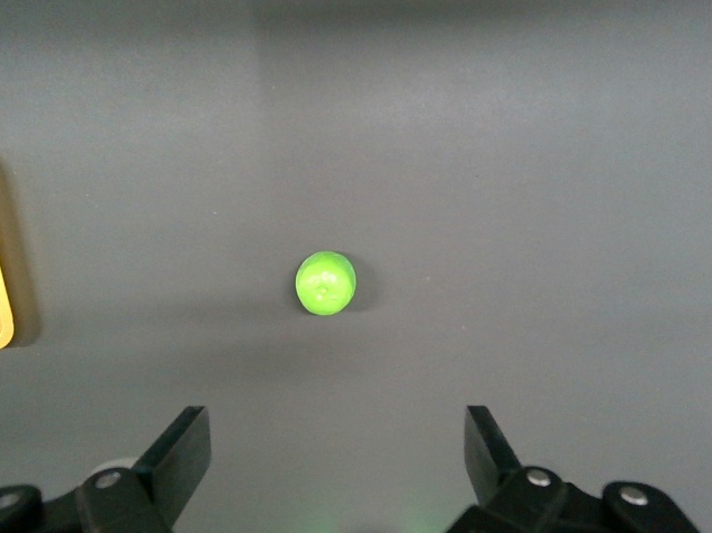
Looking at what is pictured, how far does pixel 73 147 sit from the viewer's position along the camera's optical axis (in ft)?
1.781

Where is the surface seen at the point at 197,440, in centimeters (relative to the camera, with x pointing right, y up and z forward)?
(-5.2, -5.7, 14.2)

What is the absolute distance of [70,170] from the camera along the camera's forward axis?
0.549m

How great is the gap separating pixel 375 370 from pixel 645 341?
380mm

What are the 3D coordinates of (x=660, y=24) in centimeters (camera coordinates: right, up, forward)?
(36.2, 28.8, 51.2)

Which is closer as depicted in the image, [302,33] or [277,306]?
[302,33]

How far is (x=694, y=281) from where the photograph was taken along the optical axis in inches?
22.96

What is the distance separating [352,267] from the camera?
569 mm

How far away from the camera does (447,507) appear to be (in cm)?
66.3

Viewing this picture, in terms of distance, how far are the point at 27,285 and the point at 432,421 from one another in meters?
0.591

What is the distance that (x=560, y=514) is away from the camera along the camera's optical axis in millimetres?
96

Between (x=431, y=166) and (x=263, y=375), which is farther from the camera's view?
(x=263, y=375)

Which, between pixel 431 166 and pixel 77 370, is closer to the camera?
pixel 431 166

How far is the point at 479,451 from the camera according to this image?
0.128 meters

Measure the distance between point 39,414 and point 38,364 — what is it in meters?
0.079

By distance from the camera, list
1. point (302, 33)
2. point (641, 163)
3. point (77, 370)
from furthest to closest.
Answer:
point (77, 370)
point (641, 163)
point (302, 33)

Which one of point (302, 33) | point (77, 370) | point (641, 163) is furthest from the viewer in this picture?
point (77, 370)

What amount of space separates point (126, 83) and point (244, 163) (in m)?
0.169

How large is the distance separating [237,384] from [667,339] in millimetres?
607

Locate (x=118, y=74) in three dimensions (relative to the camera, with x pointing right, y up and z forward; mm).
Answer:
(-288, 233, 524)

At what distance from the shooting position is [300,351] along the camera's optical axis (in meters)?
0.605

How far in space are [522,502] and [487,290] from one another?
1.674 ft

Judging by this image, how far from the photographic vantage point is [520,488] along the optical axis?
0.330 ft
